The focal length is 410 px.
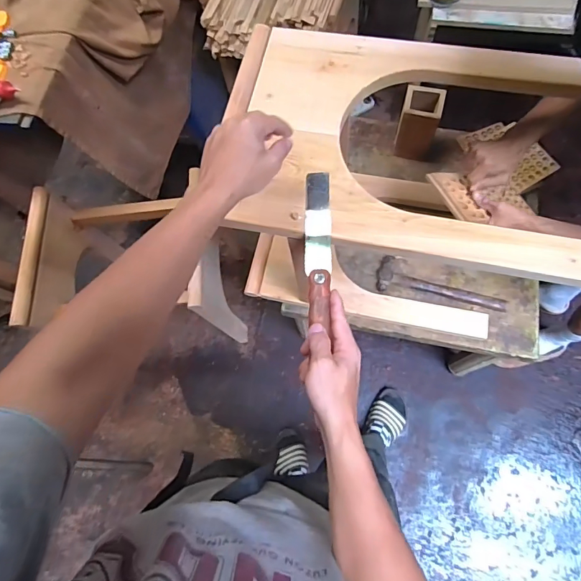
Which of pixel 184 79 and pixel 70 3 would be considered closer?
pixel 70 3

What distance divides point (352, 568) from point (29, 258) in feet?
3.476

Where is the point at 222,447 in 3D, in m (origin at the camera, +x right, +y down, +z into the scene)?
(-0.227, 0.519, 1.475)

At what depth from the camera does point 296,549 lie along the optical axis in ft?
1.454

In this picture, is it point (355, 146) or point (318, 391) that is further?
point (355, 146)

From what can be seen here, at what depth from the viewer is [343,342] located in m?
0.491

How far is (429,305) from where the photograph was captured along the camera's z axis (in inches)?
38.27

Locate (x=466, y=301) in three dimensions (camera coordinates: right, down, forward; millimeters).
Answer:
(423, 22, 977)

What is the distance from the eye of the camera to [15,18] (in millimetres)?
985

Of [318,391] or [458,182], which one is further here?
[458,182]

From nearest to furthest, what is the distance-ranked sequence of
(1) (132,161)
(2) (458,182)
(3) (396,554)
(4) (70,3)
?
(3) (396,554)
(2) (458,182)
(4) (70,3)
(1) (132,161)

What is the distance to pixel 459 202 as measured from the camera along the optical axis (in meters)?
0.764

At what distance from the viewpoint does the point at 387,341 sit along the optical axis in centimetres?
151.1

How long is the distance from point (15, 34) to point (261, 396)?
4.277 ft

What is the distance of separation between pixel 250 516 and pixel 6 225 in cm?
202.4

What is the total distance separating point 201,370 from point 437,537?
3.053ft

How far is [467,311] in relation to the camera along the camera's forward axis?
3.135ft

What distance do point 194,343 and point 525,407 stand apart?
1183mm

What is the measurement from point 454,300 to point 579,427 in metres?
0.811

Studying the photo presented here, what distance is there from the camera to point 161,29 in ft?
3.844

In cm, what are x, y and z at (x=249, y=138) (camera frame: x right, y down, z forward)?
(-4.4, -17.0, 44.1)

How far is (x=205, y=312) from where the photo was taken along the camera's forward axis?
41.24 inches

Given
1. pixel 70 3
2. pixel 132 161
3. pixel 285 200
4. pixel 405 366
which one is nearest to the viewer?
pixel 285 200
